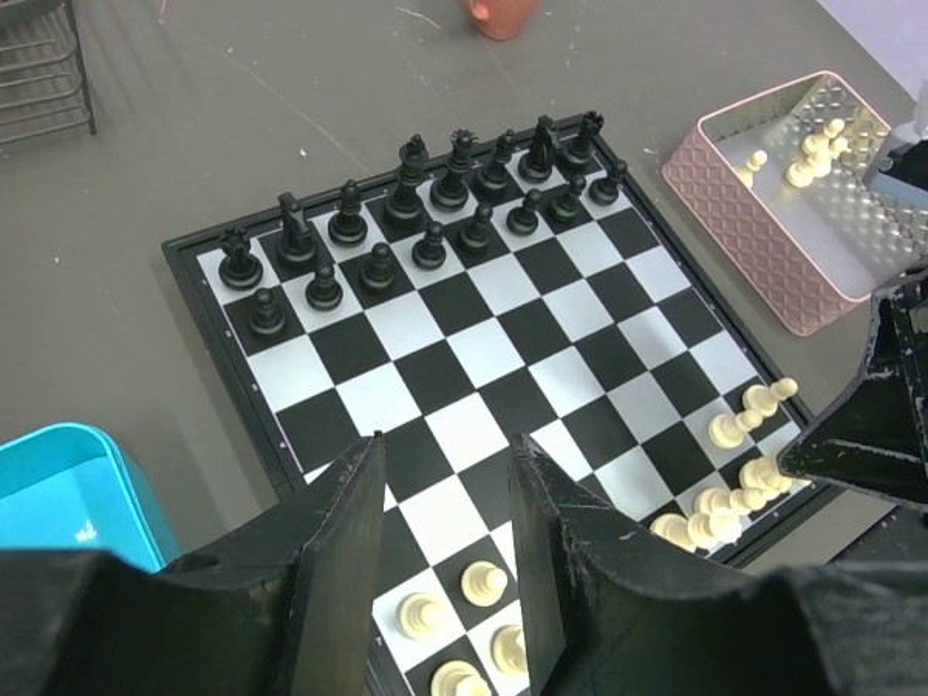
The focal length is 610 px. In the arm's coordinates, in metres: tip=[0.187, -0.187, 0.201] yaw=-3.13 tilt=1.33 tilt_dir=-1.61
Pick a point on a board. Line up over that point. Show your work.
Board: at (582, 336)
Going straight down, the gripper lands at: (375, 563)
Offset right in the picture ≈ 0.119 m
Offset up in the picture ≈ 0.136 m
Picture right, in the arm's axes = (cos(yaw), sin(yaw)) = (cos(-3.13), sin(-3.13)) = (-1.000, -0.012)
Picture up, in the arm's axes = (-sin(yaw), cos(yaw)) = (0.012, -1.000)
Move = offset right × picture right + offset up × picture up = 0.119 × (-1.000, -0.012) + 0.136 × (0.012, -1.000) = (-0.117, -0.137) m
Target = tip + move = (0.187, -0.187) + (-0.117, -0.137) = (0.070, -0.324) m
Distance to move = √((-0.117)² + (-0.137)²) = 0.180 m
Lined up before moving (within 0.02 m)? 0.180 ≥ 0.02, so no
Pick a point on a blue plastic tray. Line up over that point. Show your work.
Blue plastic tray: at (59, 487)
Going straight down, the gripper lands at: (375, 563)
Offset right in the picture ≈ -0.160 m
Offset up in the picture ≈ 0.030 m
Picture right, in the arm's axes = (cos(yaw), sin(yaw)) = (cos(-3.13), sin(-3.13)) = (-1.000, -0.012)
Picture up, in the arm's axes = (-sin(yaw), cos(yaw)) = (0.012, -1.000)
Move = offset right × picture right + offset up × picture up = -0.160 × (-1.000, -0.012) + 0.030 × (0.012, -1.000) = (0.160, -0.028) m
Target = tip + move = (0.187, -0.187) + (0.160, -0.028) = (0.347, -0.215) m
Distance to move = √(0.160² + (-0.028)²) = 0.162 m
Lined up before moving (within 0.02 m)? 0.162 ≥ 0.02, so no
